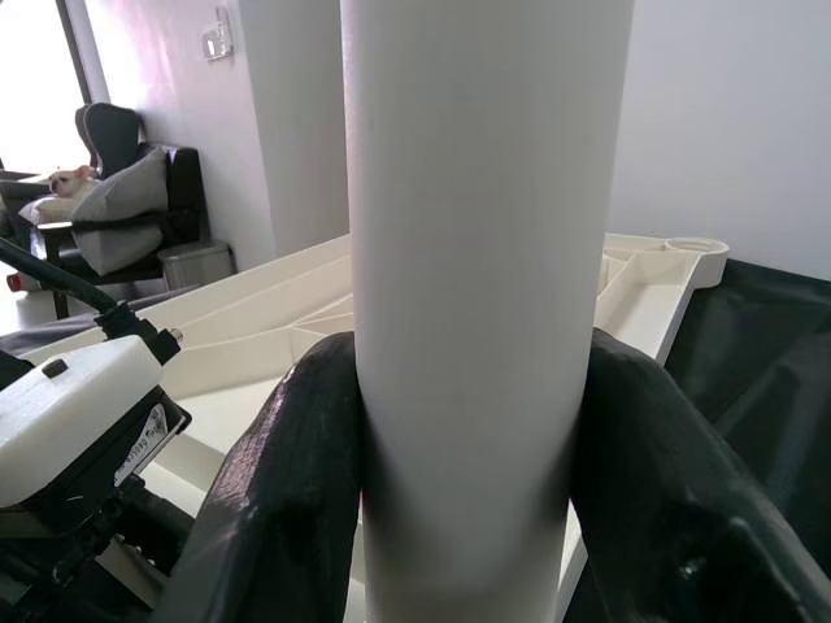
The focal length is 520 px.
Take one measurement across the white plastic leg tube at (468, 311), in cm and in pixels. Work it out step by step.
Real size ≈ 3.1 cm
Opposite edges: (356, 311), (591, 311)
Size in pixels = 591 - 356 = 235 px
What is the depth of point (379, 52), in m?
0.06
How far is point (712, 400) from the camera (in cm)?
28.3
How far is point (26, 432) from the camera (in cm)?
10.9
